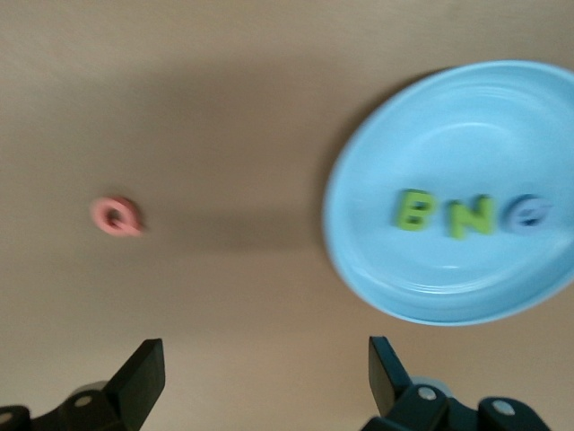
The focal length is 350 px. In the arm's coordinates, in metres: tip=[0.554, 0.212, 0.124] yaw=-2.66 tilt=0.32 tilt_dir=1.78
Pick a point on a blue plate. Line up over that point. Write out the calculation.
Blue plate: pixel (466, 118)
Spot straight below the gripper: (287, 225)
Offset right in the image: about 0.122 m
Offset up in the image: about 0.085 m
Image right, in the arm's axes = (cos(yaw), sin(yaw)) = (cos(-2.66), sin(-2.66)) = (-0.886, -0.463)
Image up, in the arm's axes = (-sin(yaw), cos(yaw)) = (0.463, -0.886)
Move = offset right * image right + offset up * image up = 0.122 * (-0.886, -0.463) + 0.085 * (0.463, -0.886) = (-0.069, -0.132) m
Target = tip + move = (0.554, 0.212) + (-0.069, -0.132) = (0.485, 0.080) m
Distance to move = sqrt((-0.069)^2 + (-0.132)^2) = 0.149 m
Already lined up (within 0.02 m)? 0.149 >= 0.02, so no
